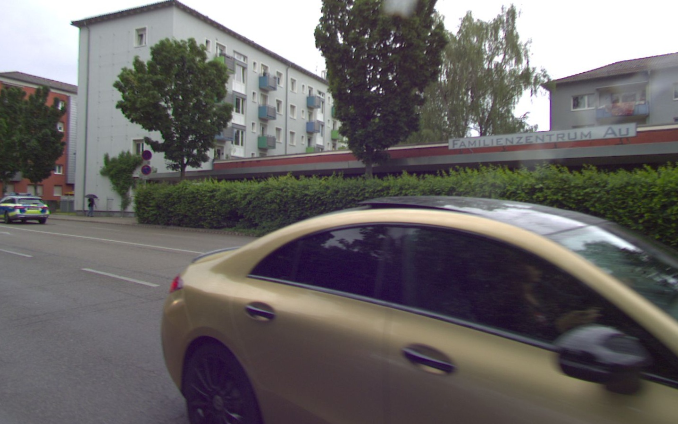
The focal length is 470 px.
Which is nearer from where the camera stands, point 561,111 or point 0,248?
point 0,248

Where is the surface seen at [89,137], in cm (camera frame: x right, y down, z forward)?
(-1992, -582, 3713)

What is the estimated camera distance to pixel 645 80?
128ft

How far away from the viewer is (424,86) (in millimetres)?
17558

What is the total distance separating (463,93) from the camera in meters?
39.9

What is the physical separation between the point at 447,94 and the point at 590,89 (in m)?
13.1

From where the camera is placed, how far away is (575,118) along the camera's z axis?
42.9 meters

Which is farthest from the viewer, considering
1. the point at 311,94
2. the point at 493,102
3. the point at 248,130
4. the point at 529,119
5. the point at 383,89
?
the point at 311,94

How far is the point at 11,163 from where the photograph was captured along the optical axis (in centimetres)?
4280

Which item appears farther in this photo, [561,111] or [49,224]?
[561,111]

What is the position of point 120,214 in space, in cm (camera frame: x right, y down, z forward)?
(-1659, 15, 3553)

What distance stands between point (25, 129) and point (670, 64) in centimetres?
5206

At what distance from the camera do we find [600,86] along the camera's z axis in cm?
4111

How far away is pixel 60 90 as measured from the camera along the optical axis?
59.9 metres

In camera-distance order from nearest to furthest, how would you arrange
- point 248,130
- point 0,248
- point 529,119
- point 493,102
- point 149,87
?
point 0,248 < point 149,87 < point 529,119 < point 493,102 < point 248,130

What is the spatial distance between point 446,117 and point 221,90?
1926cm

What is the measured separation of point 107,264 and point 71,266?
70 cm

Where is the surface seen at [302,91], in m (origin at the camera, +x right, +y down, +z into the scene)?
(-4.06, -12.94, 51.38)

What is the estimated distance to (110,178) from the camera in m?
35.9

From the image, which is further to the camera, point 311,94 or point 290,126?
point 311,94

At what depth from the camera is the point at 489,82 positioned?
35816mm

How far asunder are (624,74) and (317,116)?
30.8 m

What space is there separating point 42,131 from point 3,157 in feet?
25.3
